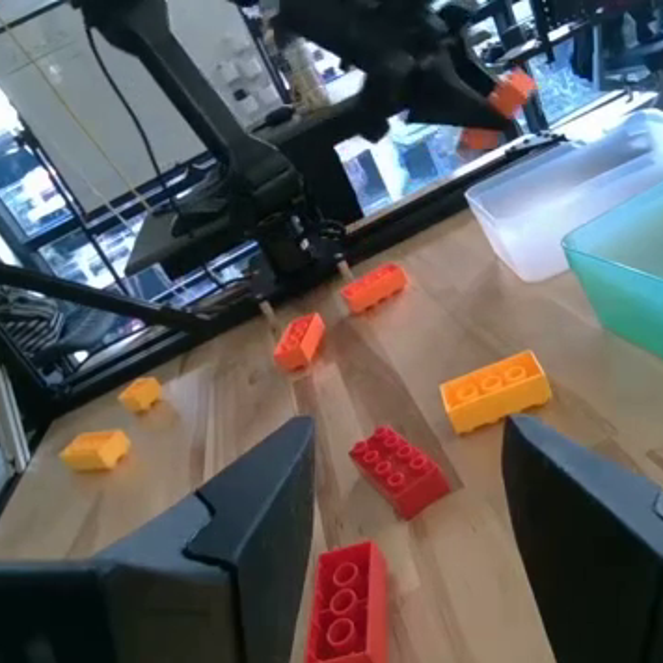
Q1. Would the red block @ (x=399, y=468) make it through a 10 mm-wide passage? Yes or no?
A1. No

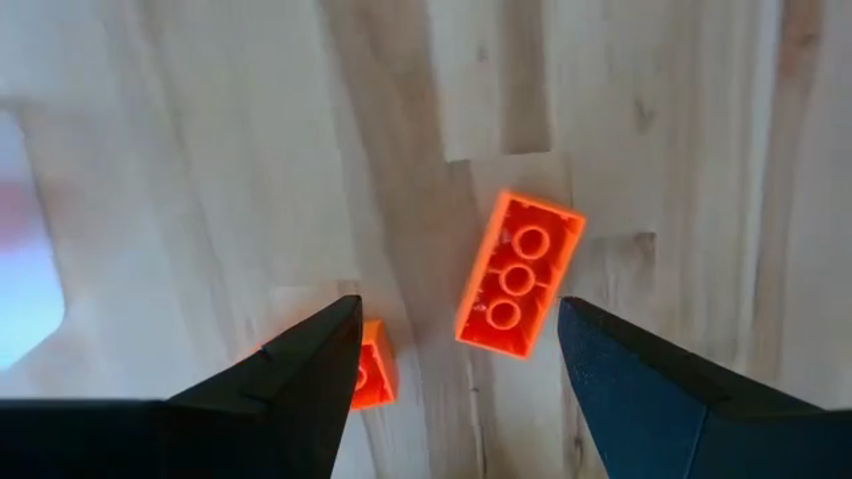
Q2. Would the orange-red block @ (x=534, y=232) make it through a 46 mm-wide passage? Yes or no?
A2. Yes

